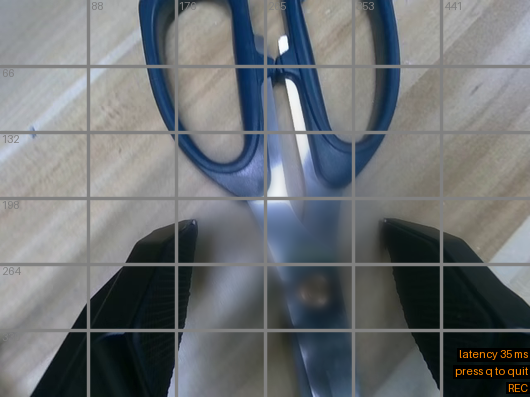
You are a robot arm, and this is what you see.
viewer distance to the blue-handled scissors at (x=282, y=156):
10.6 cm
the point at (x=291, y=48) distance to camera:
10.7 cm
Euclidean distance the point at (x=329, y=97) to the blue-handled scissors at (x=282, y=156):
2.7 cm
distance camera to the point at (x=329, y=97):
11.0 cm
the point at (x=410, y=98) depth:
11.0 cm
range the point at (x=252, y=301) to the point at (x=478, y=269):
6.2 cm
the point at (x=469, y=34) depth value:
11.4 cm
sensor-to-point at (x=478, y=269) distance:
6.8 cm
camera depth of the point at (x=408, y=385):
9.8 cm
